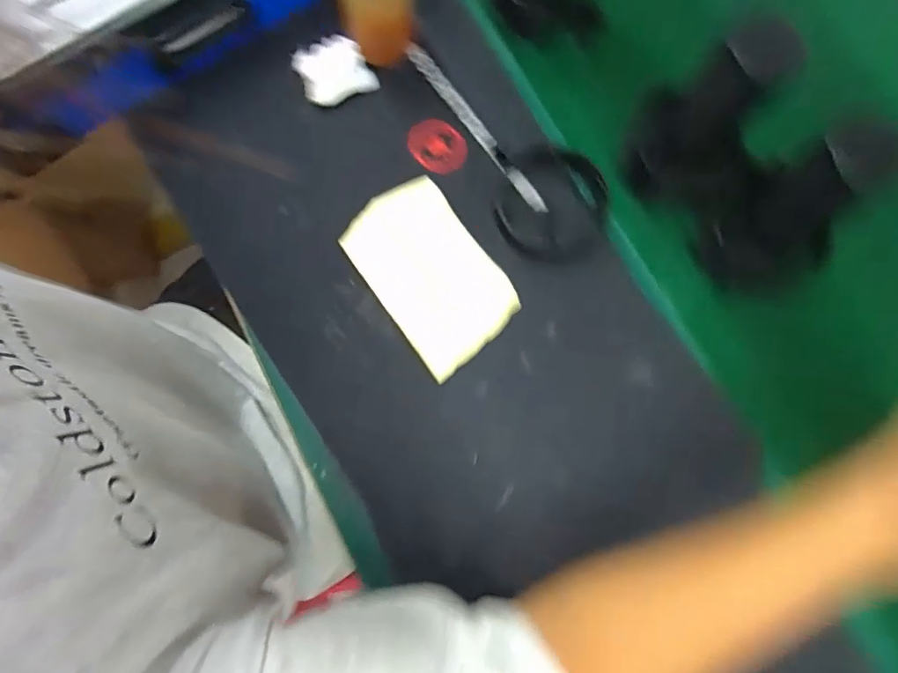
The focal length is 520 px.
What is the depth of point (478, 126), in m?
0.505
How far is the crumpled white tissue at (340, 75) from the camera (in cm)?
51.1
